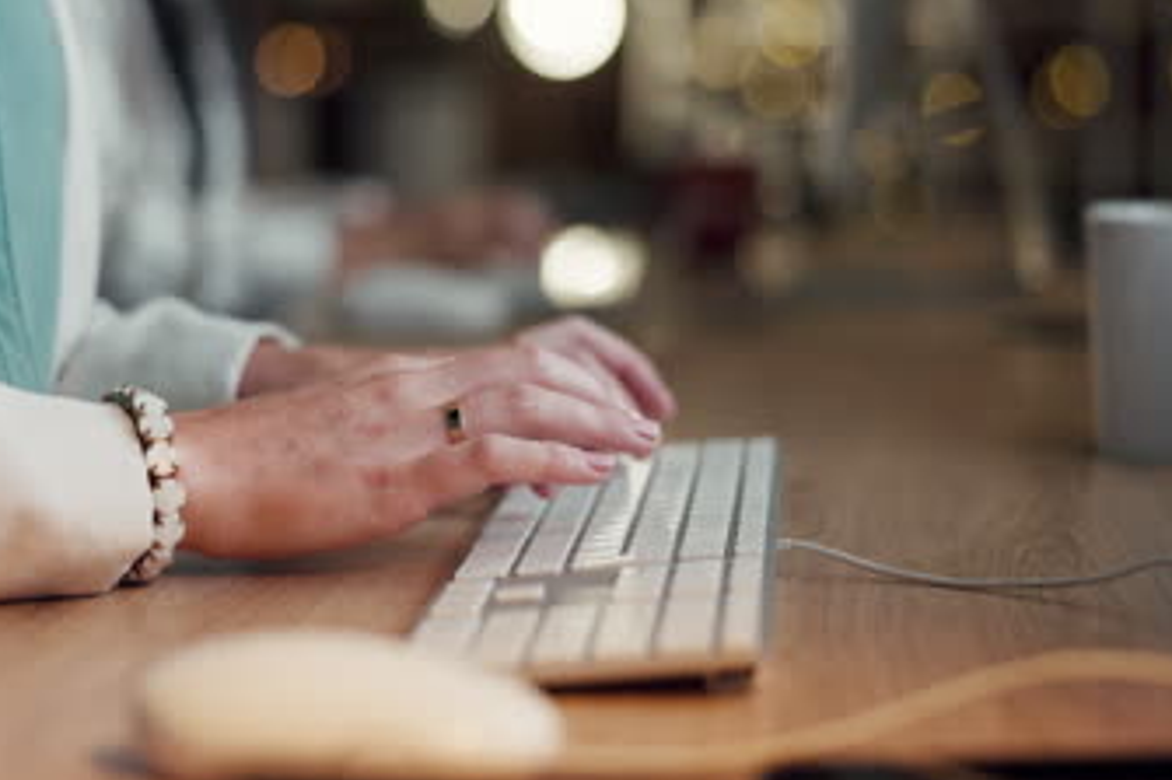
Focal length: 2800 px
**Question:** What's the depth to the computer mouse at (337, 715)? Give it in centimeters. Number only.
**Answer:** 72.8

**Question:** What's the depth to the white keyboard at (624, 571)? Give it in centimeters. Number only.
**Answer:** 88.0

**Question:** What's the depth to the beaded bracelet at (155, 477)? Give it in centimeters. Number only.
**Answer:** 91.8

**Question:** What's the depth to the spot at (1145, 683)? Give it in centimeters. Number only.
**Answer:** 80.3

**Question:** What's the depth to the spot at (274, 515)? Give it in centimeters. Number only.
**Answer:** 93.9

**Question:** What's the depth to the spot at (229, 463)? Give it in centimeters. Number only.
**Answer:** 93.3

